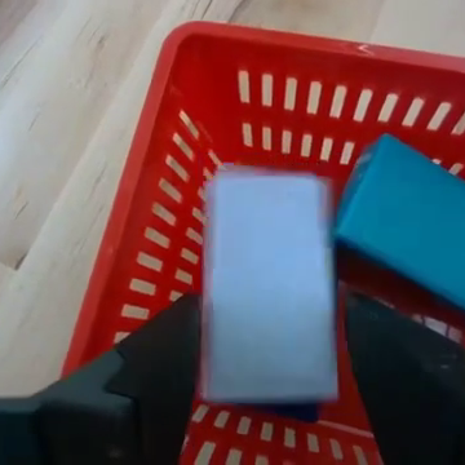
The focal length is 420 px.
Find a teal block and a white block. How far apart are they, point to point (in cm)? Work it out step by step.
Teal block: pixel (441, 233), depth ≈ 11.9 cm
White block: pixel (270, 284), depth ≈ 10.2 cm
Gap in the image plane ≈ 5.2 cm
Depth gap = 11.9 − 10.2 = 1.7 cm
Straight-line distance = √(gap in the image plane² + depth gap²) = √(5.2² + 1.7²) = 5.5 cm
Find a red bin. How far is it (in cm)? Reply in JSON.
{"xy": [144, 258], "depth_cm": 11.2}
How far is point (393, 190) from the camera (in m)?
0.12
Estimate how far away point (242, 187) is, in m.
0.11
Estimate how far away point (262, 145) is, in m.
0.14
